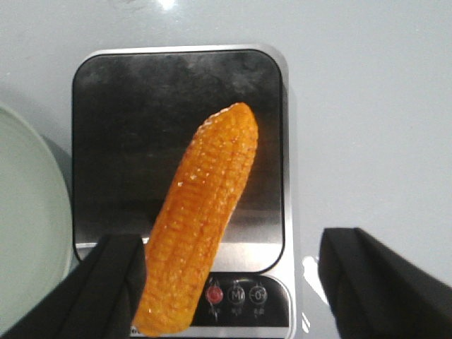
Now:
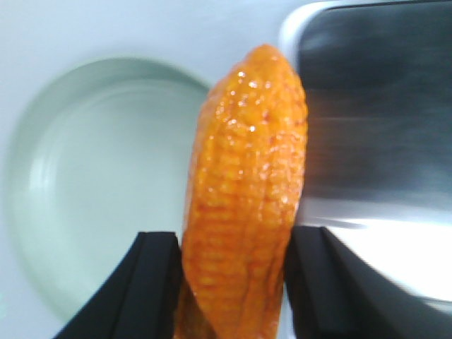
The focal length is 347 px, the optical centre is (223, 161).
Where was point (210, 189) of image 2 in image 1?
moved
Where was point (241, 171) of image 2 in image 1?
moved
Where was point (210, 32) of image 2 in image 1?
[22, 74]
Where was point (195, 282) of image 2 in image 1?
moved
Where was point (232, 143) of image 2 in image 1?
moved
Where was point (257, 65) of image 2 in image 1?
moved
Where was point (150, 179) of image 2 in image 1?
out of view
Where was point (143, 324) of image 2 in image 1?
on the gripper
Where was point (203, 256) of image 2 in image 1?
moved
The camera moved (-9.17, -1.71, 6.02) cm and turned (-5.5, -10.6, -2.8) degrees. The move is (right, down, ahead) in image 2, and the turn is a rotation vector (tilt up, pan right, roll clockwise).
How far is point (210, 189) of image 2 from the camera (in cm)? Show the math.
Match in image 1: it moved, so can't triangulate
Depth by eye: about 9.8 cm
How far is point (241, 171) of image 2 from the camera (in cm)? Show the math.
Match in image 1: it moved, so can't triangulate
Depth by eye: about 9.8 cm
